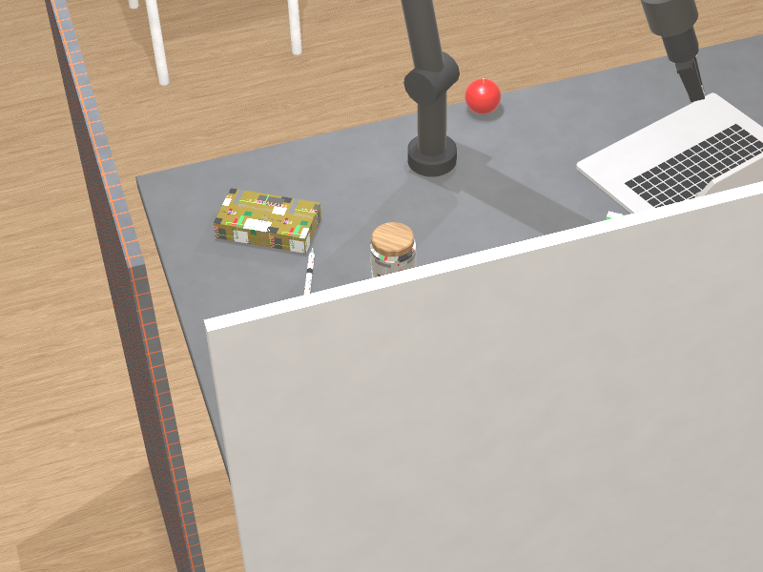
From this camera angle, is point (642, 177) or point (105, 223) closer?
point (105, 223)

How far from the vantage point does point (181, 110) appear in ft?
13.322

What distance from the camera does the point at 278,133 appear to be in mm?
3981

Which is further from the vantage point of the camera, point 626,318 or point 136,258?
point 626,318

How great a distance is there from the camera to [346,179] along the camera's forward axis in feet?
8.652

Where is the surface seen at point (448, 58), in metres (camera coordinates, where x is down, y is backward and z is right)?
(-0.378, -2.519, 0.112)

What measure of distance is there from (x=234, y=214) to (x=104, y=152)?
66.2cm

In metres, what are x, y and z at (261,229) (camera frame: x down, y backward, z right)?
(-0.094, -2.503, -0.198)

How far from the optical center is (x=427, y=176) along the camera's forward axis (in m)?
2.637

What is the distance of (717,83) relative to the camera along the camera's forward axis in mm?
2795

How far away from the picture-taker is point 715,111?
272.1cm

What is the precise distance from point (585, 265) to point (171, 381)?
1.638m

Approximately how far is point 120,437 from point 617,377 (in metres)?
1.472

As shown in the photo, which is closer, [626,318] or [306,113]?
[626,318]

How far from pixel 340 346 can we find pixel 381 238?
0.475 m

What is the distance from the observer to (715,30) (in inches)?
166.96

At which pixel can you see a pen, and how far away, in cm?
[309,273], 246.7 cm

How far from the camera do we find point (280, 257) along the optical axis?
98.69 inches
